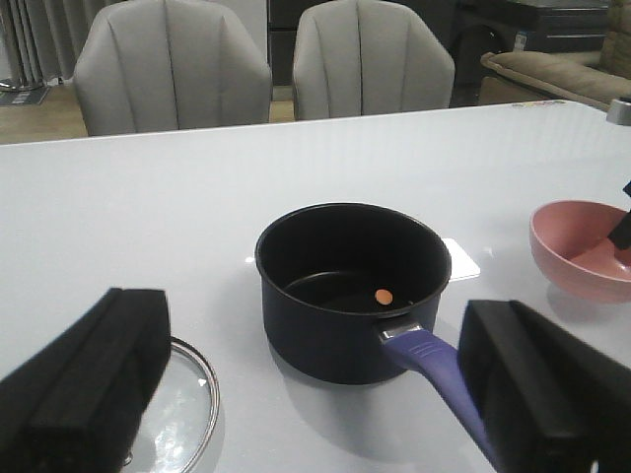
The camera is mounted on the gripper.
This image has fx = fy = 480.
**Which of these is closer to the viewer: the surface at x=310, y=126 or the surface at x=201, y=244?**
The surface at x=201, y=244

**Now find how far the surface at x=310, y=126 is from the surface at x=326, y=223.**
Approximately 46.2 cm

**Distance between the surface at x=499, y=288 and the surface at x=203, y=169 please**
Approximately 46.3 cm

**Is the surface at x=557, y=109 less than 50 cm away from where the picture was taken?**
No

